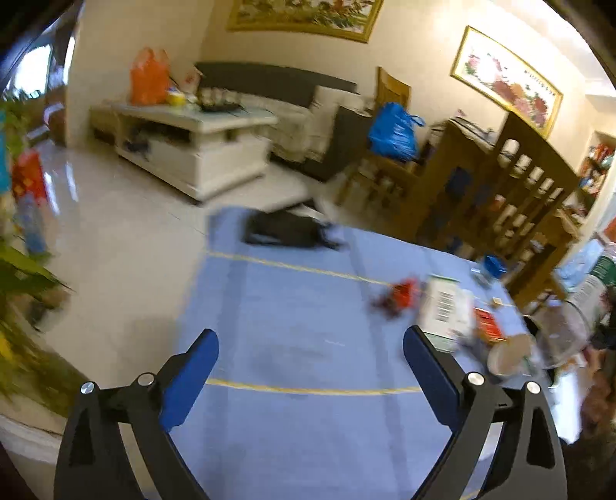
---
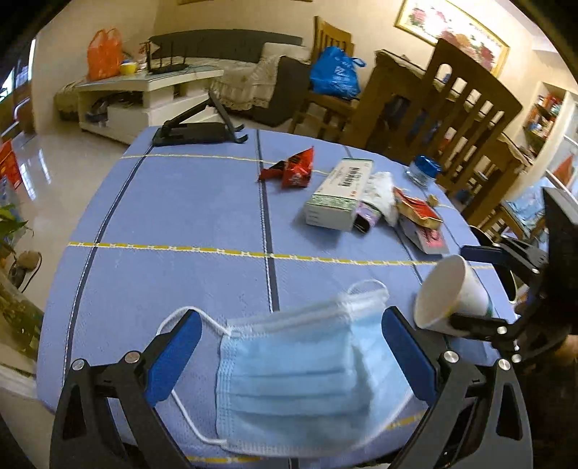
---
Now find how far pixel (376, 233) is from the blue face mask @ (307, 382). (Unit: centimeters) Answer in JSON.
{"answer_cm": 18.4}
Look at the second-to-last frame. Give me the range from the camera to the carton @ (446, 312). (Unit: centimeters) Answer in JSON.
{"answer_cm": 26.4}
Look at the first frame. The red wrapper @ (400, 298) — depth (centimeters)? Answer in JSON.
{"answer_cm": 27.4}
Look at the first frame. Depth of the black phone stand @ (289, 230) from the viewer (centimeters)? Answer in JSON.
{"answer_cm": 34.1}
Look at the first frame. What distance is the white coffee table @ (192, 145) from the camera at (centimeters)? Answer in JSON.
{"answer_cm": 95.5}
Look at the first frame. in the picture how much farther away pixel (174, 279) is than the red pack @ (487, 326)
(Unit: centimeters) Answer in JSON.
{"answer_cm": 47.4}
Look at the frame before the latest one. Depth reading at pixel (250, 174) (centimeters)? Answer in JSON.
{"answer_cm": 132.3}
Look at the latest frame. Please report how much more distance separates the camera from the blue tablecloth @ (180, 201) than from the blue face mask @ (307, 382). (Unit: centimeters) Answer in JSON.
{"answer_cm": 8.1}
